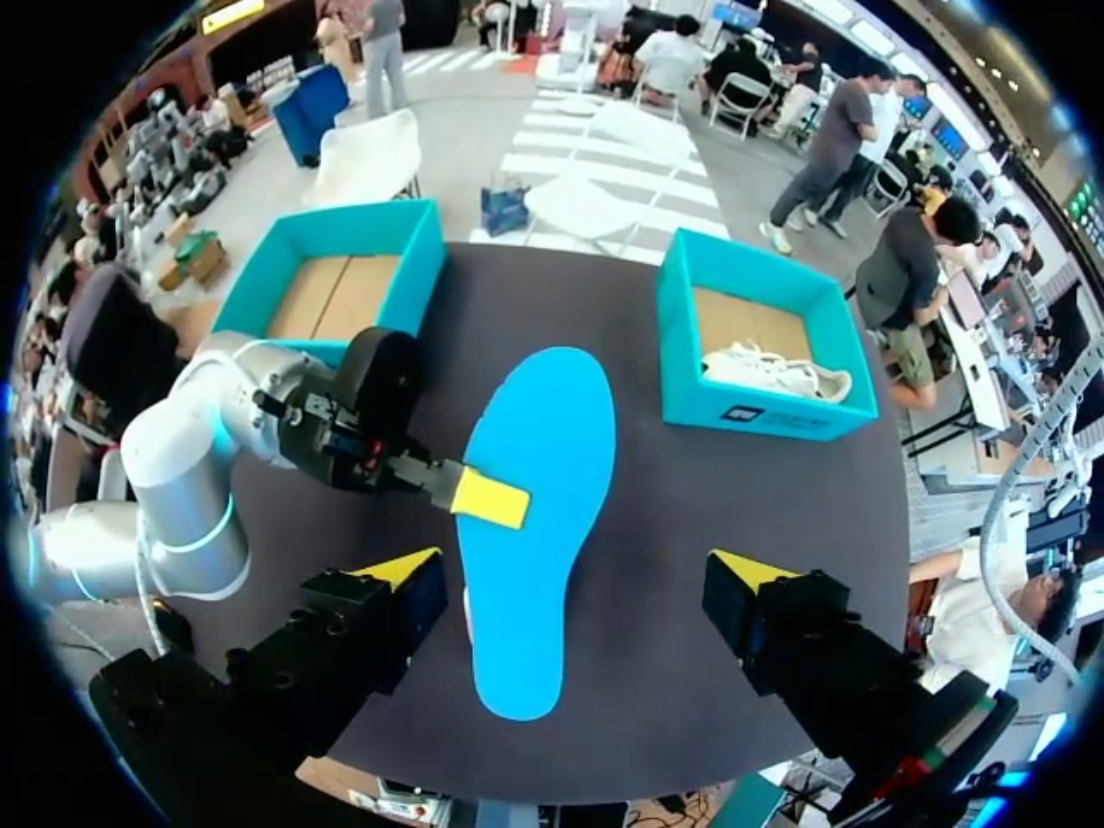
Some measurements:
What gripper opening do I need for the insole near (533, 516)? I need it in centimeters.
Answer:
7.5 centimeters
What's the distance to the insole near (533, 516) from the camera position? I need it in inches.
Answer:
7.9 inches
